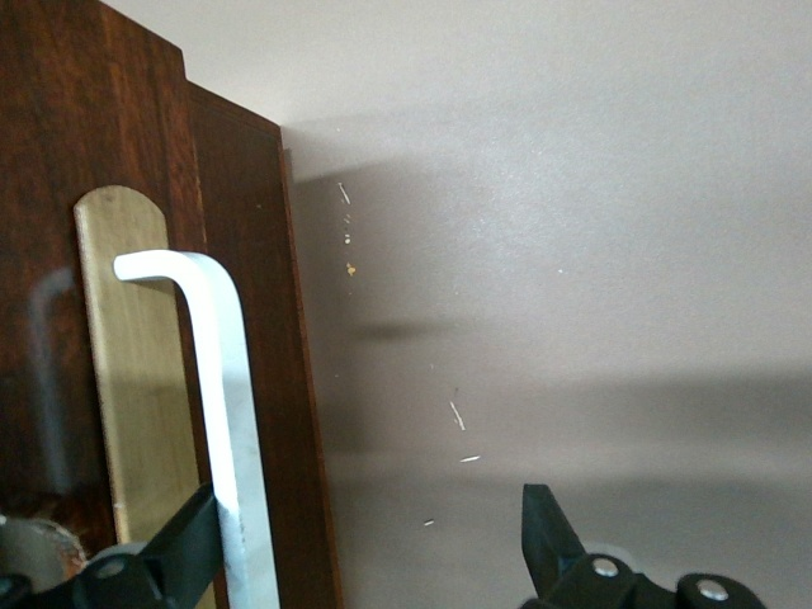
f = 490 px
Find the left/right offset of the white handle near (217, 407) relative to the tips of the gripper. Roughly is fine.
4 cm to the left.
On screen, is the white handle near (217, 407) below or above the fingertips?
Above.
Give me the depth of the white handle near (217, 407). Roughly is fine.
Roughly 13 cm.
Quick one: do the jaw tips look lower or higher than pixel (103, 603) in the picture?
Higher.
